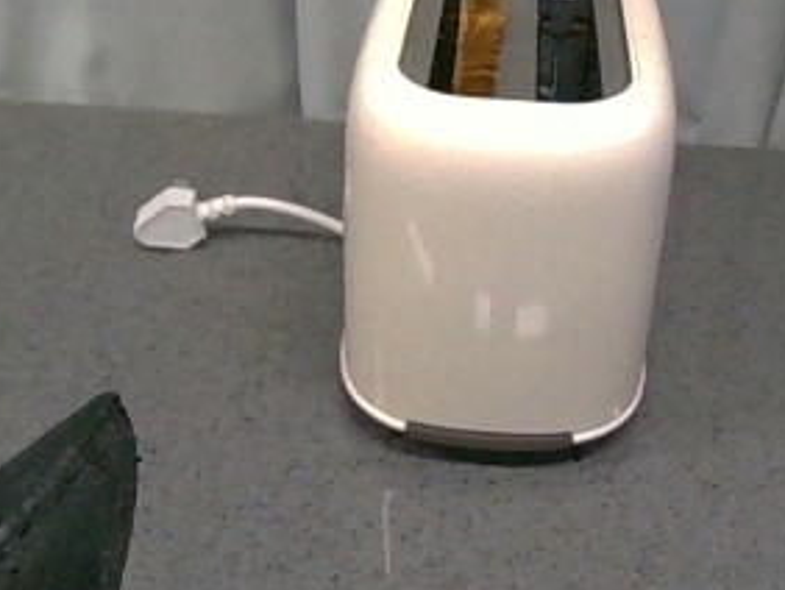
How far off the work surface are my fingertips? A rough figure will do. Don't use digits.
twenty-eight centimetres

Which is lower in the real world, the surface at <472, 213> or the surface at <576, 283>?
the surface at <576, 283>

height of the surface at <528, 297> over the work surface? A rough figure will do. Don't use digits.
nine centimetres

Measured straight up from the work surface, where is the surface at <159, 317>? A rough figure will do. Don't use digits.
zero centimetres

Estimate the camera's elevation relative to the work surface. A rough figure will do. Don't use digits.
thirty-five centimetres

